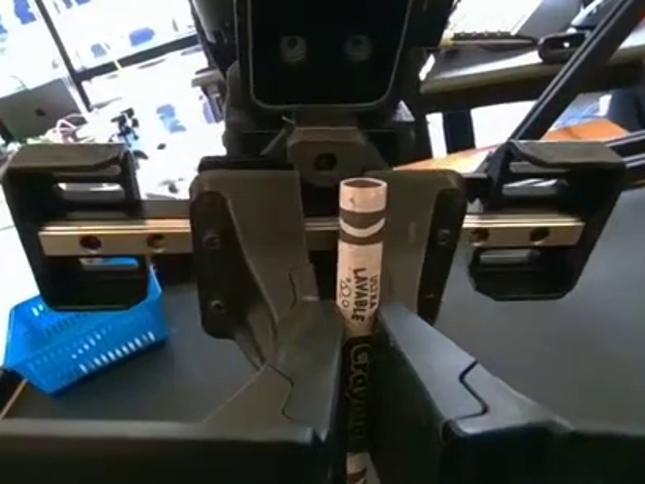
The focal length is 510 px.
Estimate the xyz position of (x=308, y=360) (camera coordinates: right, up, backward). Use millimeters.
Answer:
(-2, -17, -75)

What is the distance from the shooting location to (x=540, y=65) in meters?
0.749

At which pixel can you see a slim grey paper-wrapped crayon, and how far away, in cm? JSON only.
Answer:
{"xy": [357, 327], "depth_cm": 9.3}

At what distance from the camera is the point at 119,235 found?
14.6cm

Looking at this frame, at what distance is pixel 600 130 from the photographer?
65.3 cm

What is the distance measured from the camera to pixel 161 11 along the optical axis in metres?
2.775

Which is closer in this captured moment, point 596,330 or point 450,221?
point 450,221

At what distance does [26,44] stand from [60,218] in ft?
10.816

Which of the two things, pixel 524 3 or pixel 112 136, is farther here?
pixel 112 136

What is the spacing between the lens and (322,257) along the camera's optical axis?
14.2cm

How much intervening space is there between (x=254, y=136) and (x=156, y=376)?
0.372 metres

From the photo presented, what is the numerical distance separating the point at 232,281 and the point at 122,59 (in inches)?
123.29

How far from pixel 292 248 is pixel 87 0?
10.417 ft

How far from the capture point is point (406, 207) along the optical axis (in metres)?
0.139

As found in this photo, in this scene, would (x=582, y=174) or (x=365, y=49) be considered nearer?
(x=365, y=49)

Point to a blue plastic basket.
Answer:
[84, 327]

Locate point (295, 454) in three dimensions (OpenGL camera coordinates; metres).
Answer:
(-0.002, -0.015, -0.035)

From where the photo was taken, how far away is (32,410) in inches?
18.28

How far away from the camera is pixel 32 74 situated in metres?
2.858
